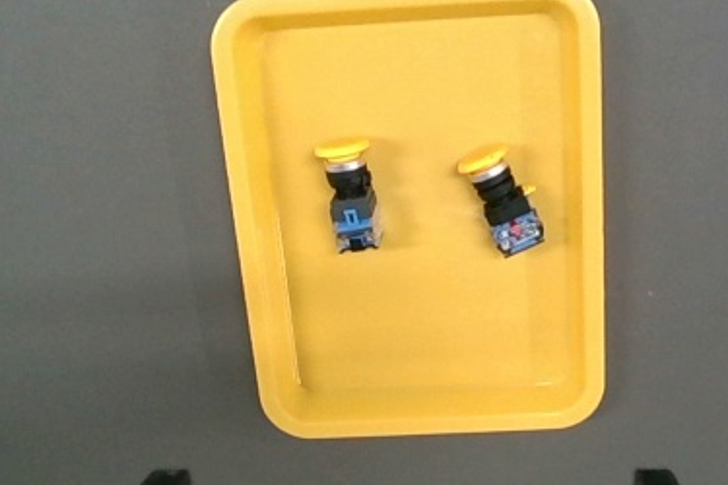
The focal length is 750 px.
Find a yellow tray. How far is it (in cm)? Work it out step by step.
Position in the image: (428, 334)
Endpoints: (236, 218), (602, 200)
Size in the image = √((602 - 236)² + (218 - 200)²) = 366 px
Real size ≈ 26.5 cm
Depth = focal length × real size / size in the image = 750 × 26.5 / 366 = 54.3 cm
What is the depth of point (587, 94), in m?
0.518
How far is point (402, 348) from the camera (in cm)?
60.0
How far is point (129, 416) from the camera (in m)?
0.627
